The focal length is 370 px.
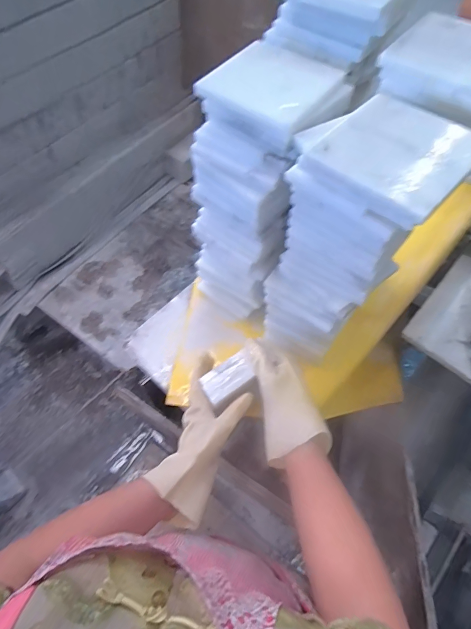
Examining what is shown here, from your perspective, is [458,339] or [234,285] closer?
[234,285]

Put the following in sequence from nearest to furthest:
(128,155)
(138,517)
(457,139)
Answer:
(457,139) < (138,517) < (128,155)

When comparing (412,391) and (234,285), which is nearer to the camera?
(234,285)

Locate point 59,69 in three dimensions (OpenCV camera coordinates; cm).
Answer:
(-56.5, -78.9, 117.5)

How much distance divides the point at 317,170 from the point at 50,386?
142.3 cm

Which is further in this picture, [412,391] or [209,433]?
[412,391]

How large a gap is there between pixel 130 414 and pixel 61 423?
0.839ft

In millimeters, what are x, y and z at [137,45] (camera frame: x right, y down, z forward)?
(-348, -955, 1300)

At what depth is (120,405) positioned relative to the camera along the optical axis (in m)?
1.356

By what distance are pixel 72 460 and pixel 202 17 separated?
1.637 m

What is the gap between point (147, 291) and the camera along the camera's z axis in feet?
4.221

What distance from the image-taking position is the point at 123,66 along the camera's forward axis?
1.296 metres

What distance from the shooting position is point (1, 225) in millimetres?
1180

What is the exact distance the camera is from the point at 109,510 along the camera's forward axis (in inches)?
15.18

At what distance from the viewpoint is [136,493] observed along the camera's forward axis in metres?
0.402

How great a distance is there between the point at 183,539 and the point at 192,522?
2.3 centimetres

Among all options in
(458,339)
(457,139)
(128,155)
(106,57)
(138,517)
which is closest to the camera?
(457,139)

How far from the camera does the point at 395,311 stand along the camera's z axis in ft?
2.058

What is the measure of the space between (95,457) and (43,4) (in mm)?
1396

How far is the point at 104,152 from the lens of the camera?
1.377 meters

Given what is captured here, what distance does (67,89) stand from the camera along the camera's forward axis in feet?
4.010

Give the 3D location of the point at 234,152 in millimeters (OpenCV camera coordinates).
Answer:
(-1, -159, 360)

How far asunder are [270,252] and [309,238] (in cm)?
9.4
